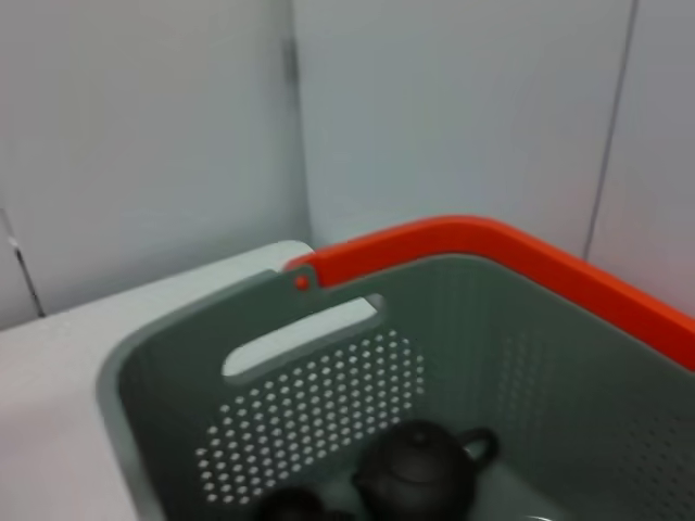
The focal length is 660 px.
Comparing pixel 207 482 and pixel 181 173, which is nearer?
pixel 207 482

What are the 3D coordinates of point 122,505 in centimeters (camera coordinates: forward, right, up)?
(47.0, -16.4, -17.1)

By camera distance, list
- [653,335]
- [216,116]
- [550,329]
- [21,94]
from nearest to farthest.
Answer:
[653,335] < [550,329] < [21,94] < [216,116]

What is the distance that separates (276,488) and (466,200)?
262 mm

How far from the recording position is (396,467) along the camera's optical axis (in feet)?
1.424

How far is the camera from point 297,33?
0.657 m

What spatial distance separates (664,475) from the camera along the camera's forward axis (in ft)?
1.200

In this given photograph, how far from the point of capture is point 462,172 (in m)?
0.523

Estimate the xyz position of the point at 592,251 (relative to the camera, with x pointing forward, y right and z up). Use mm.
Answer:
(435, 156, 8)

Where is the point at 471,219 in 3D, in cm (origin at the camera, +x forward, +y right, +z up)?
(42.0, 7.5, 2.8)

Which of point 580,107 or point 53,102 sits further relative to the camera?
point 53,102

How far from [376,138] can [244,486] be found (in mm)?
332

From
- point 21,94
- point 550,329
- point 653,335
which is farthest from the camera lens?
point 21,94

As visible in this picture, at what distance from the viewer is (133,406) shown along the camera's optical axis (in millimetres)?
316

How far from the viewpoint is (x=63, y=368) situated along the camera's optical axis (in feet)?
1.942

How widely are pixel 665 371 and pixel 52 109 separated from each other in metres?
0.539

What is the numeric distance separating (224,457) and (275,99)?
0.413 m

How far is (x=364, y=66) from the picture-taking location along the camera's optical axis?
587 millimetres

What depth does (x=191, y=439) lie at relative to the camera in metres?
0.383

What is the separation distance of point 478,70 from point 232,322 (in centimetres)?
25.4

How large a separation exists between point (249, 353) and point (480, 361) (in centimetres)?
22.8

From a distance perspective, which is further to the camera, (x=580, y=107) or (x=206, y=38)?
(x=206, y=38)

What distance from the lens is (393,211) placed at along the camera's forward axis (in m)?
0.631
